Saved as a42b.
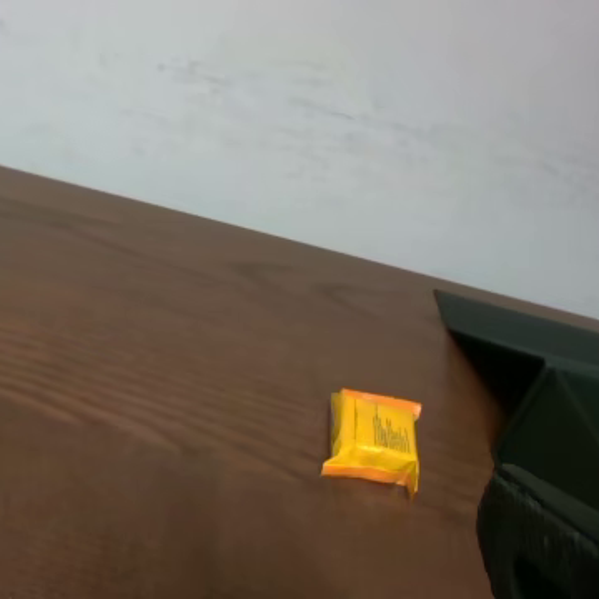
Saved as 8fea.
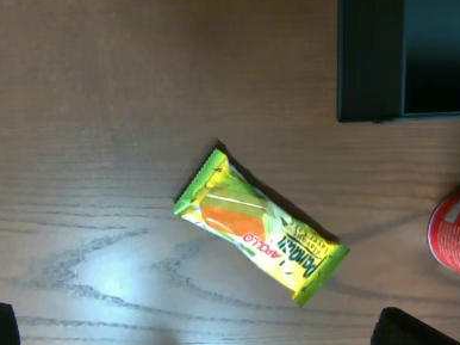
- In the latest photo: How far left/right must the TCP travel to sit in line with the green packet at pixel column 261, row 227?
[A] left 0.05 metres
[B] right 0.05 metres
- [B] right 0.05 metres
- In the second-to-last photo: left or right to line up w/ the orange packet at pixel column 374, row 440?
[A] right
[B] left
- [A] right
